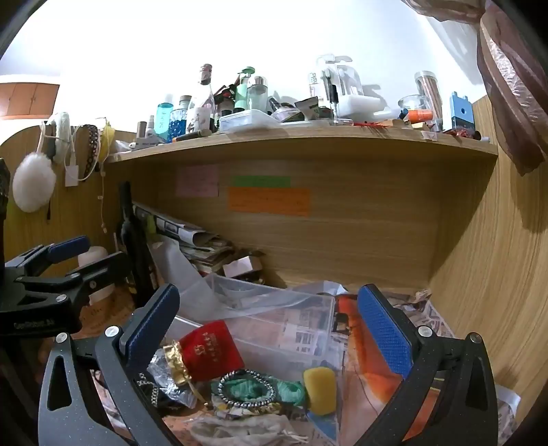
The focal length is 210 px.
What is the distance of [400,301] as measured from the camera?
42.5 cm

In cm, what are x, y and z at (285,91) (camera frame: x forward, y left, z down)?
(43.5, -4.1, -33.0)

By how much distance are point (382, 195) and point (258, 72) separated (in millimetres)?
438

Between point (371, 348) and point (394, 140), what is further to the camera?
point (371, 348)

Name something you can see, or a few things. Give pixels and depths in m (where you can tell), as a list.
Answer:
- yellow sponge (320,389): 0.184 m
- green cloth (253,388): 0.192 m
- pale cloth bag (236,431)
- red pouch (209,350): 0.224 m
- box (322,309)

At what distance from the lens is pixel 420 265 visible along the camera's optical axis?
1.331ft

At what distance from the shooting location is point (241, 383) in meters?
0.19

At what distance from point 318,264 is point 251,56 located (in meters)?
0.59

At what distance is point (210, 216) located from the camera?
565 mm

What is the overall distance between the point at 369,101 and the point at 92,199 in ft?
1.99

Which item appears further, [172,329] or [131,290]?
[131,290]

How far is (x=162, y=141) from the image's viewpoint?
1.260ft

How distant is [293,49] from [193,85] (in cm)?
31.9

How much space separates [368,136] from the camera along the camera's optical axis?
0.709 ft

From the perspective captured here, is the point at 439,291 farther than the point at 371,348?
Yes

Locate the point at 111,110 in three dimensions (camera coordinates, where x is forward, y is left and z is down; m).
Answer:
(0.587, 0.646, -0.478)

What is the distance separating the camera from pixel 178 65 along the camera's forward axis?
518 mm

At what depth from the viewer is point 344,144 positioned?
271mm
